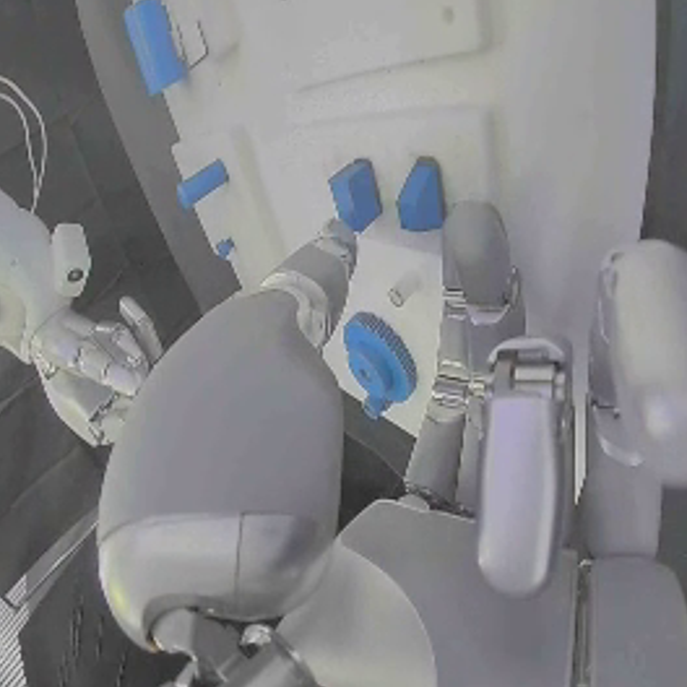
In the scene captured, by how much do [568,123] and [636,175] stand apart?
0.024 m

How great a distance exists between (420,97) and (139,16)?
0.235m

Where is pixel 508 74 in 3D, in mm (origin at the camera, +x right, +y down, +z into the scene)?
(48, -65, 86)

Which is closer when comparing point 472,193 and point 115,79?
point 472,193

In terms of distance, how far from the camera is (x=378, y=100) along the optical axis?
0.126 m

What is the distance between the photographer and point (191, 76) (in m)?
0.238

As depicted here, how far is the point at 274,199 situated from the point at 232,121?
0.055 m

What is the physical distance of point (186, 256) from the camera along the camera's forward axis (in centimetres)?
61.9

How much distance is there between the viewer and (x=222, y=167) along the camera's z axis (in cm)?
24.5

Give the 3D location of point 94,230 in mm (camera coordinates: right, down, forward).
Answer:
(-821, -273, 989)

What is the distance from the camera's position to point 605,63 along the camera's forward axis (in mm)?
64

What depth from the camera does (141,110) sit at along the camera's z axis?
1.370 feet

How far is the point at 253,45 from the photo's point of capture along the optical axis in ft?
0.528

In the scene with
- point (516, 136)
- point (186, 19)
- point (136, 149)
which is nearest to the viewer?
point (516, 136)

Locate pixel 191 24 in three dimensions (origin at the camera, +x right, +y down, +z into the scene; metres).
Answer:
(-0.095, -0.146, 0.166)

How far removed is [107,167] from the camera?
986mm

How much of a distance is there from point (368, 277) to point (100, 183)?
3.913ft

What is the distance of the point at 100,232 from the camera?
3.291 feet

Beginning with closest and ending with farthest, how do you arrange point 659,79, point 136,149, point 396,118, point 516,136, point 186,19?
point 659,79
point 516,136
point 396,118
point 186,19
point 136,149

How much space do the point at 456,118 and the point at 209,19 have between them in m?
0.150

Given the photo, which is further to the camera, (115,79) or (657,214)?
(115,79)

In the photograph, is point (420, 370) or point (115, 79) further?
point (115, 79)

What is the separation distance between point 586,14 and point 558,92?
2.0 cm
